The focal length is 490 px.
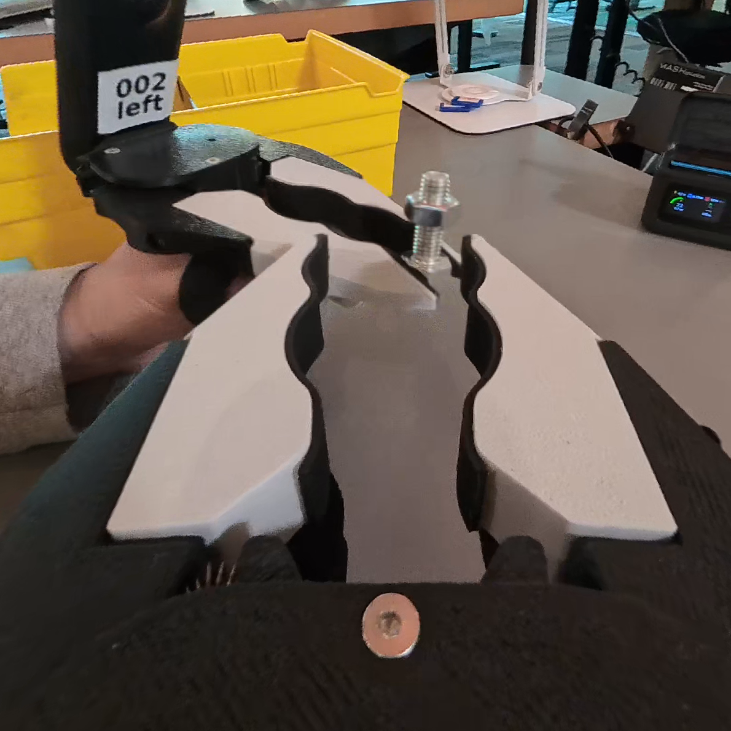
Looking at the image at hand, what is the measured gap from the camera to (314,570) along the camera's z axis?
20.3cm

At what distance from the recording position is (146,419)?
0.272 ft

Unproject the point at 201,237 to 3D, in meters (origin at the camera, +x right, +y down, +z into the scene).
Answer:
(-0.056, -0.046, 0.169)

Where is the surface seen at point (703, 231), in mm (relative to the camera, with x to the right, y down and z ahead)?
(239, -96, 323)

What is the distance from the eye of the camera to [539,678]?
0.051m

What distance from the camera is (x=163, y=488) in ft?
0.242

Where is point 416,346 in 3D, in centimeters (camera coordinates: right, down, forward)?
(3.0, -1.4, 28.2)

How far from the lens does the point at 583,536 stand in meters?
0.065

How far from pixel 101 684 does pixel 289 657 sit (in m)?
0.017

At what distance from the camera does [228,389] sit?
8.7 cm

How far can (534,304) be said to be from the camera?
0.100 meters

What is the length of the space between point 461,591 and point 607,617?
15 millimetres

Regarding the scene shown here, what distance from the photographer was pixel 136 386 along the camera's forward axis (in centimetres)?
8.9

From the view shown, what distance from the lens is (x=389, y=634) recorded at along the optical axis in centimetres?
5.9

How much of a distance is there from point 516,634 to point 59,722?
4.2 cm
